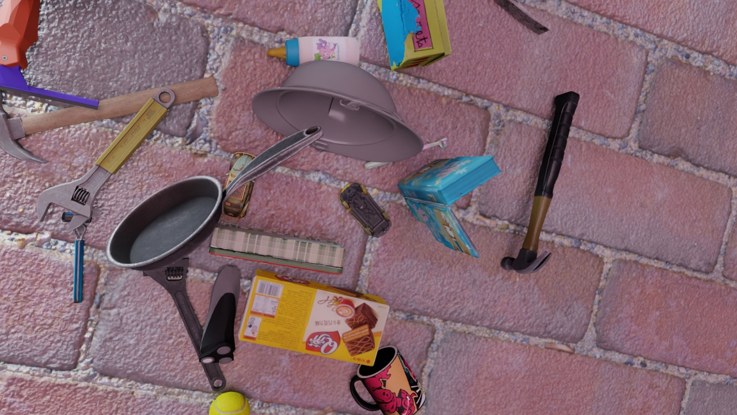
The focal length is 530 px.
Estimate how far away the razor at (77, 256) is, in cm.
81.9
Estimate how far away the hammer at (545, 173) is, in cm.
93.3
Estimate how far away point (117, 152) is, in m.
0.787
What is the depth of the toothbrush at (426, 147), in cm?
91.5
